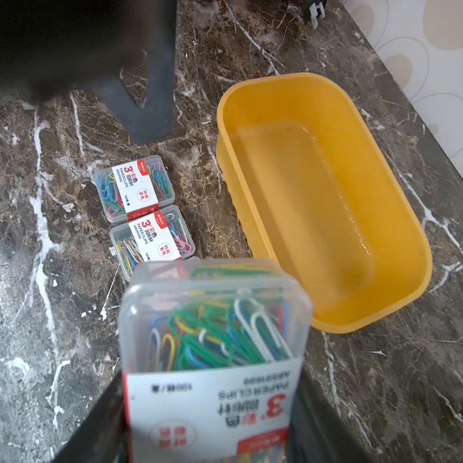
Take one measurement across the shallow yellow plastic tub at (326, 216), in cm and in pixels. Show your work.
Physical span ≈ 24.3 cm
Edges: (252, 79), (378, 319)
Apparent span = √((378 − 252)² + (319 − 79)²) = 271 px
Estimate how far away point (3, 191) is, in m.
0.257
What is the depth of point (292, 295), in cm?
6.8
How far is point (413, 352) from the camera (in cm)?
28.5
